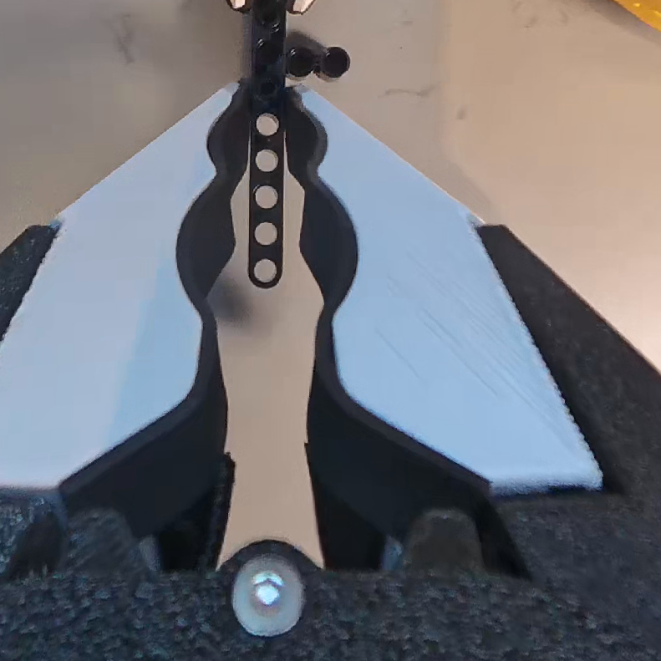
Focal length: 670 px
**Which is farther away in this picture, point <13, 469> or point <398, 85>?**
Point <398, 85> is deeper.

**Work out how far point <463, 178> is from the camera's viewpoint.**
6.6 in.

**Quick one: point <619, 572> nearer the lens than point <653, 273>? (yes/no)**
Yes

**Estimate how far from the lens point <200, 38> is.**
Point <200, 38> sits about 5.9 in away.

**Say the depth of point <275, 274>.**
It's about 6.3 in away.

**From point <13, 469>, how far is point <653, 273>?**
Approximately 6.3 in.

